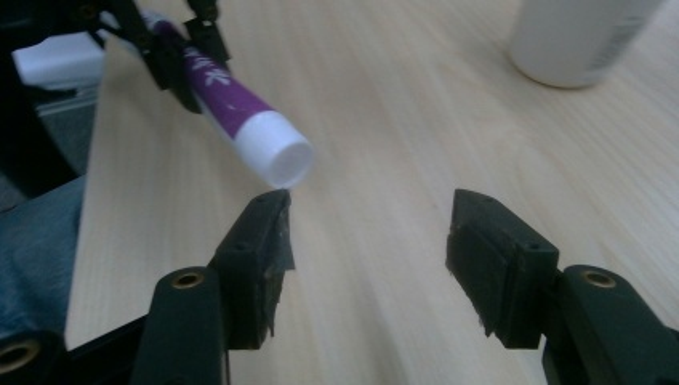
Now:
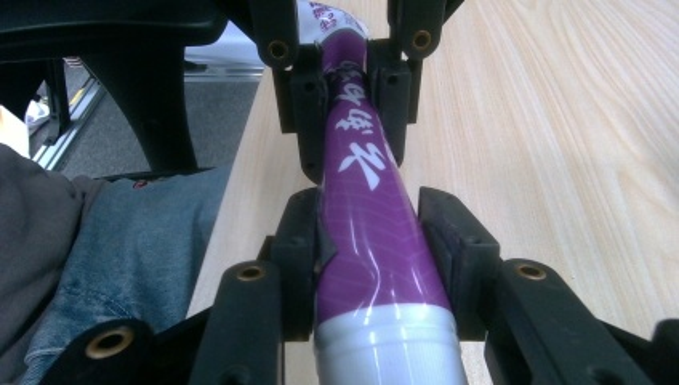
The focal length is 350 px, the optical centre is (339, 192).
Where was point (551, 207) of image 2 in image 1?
[387, 105]
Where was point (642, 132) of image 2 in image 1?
[452, 30]
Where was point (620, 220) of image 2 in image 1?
[441, 100]
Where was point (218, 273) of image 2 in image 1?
[93, 244]
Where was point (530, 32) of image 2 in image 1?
out of view
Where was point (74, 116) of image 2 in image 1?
out of view
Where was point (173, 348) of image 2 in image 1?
on the gripper
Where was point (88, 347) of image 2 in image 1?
on the gripper
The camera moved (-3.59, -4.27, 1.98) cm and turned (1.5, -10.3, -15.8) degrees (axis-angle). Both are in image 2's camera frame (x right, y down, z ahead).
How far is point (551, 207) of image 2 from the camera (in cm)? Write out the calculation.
Same point in image 1: (387, 105)
Lens distortion: small
Corrected for the turn = (387, 105) rotated by (-1.5, 10.3, 15.8) degrees = (474, 137)
Parallax in x = 474 - 551 = -77 px
Pixels from centre = 474 - 339 = 135 px
Depth = (focal length * move right - pixels from centre * move ahead) / parallax = (350 * (-3.59) - 135 * 1.98) / (-77) = (-1256.5 - 267.3) / (-77) = -1523.8 / (-77) = 19.8 cm
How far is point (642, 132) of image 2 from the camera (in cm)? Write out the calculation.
Same point in image 1: (452, 30)
Lens distortion: small
Corrected for the turn = (452, 30) rotated by (-1.5, 10.3, 15.8) degrees = (568, 75)
Parallax in x = 568 - 642 = -74 px
Pixels from centre = 568 - 339 = 229 px
Depth = (focal length * move right - pixels from centre * move ahead) / parallax = (350 * (-3.59) - 229 * 1.98) / (-74) = (-1256.5 - 453.42) / (-74) = -1709.92 / (-74) = 23.1 cm
